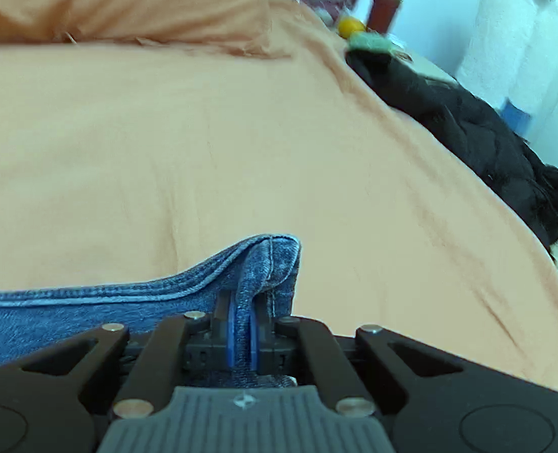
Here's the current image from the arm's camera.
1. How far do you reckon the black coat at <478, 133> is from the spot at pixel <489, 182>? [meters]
0.106
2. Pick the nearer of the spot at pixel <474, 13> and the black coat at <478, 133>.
black coat at <478, 133>
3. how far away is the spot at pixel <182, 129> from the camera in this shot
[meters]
0.353
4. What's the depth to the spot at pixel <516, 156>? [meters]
0.740
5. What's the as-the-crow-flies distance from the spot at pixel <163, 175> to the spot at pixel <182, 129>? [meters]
0.077
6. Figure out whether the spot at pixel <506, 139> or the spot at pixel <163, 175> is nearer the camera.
spot at pixel <163, 175>
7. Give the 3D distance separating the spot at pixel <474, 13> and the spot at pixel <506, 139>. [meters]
0.757
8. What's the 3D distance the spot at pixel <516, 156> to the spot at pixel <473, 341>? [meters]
0.674
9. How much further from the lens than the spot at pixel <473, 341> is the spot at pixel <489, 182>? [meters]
0.439
